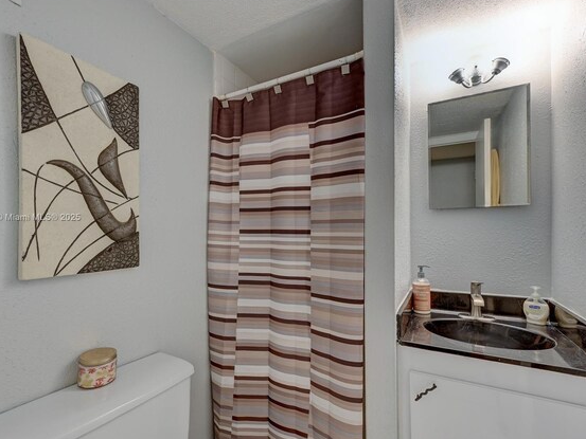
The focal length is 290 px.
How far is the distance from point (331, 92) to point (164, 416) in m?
1.41

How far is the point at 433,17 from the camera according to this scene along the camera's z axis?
1268 mm

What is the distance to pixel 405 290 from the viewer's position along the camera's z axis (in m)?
1.35

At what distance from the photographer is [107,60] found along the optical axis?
1.06 m

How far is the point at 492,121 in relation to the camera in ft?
4.77

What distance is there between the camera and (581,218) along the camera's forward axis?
1.08 m

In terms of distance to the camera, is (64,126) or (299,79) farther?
(299,79)

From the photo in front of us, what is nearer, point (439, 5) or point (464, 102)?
point (439, 5)

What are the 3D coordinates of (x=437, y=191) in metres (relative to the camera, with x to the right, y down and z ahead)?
(0.74, -0.14, 1.54)

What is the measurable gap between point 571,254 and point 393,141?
827 millimetres

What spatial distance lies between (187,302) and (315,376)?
0.67 m

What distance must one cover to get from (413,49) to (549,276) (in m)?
1.26

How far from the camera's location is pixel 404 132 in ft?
4.54

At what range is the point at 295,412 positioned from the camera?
1.31 m

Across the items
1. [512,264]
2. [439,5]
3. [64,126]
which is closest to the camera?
[64,126]

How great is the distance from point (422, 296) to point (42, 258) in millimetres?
1473

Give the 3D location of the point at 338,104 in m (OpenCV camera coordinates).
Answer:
(0.19, -0.49, 1.24)

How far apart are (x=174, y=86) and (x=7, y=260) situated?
94cm

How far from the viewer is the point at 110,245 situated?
1040 millimetres

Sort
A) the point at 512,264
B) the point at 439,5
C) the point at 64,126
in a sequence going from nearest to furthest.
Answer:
the point at 64,126, the point at 439,5, the point at 512,264

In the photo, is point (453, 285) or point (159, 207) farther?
point (453, 285)

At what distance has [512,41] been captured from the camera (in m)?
1.41

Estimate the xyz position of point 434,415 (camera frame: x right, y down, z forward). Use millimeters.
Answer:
(485, 673, 1024)
